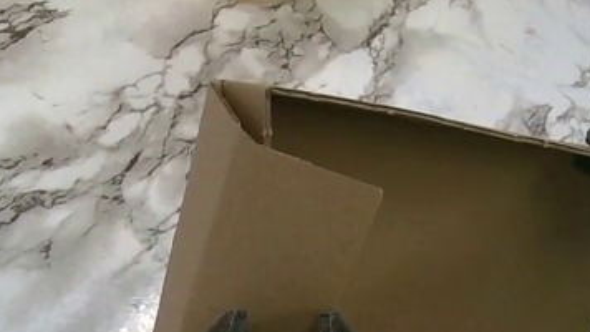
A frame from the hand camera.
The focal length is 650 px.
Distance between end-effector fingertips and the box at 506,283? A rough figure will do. 12 cm.
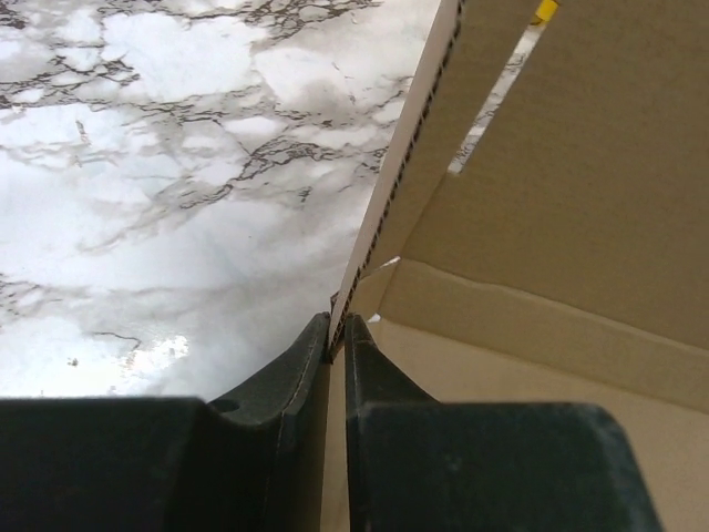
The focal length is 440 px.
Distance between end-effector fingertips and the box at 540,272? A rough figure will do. 7 cm.
